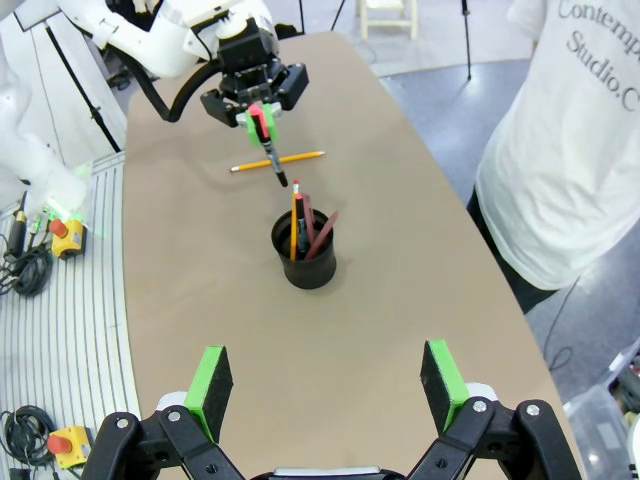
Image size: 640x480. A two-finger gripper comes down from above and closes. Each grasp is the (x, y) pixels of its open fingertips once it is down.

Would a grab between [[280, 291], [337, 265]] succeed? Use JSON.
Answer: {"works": false, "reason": "slips"}

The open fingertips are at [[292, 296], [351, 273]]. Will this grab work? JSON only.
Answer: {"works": false, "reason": "misses"}

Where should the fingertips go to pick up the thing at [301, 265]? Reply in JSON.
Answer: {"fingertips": [[282, 274], [339, 250]]}

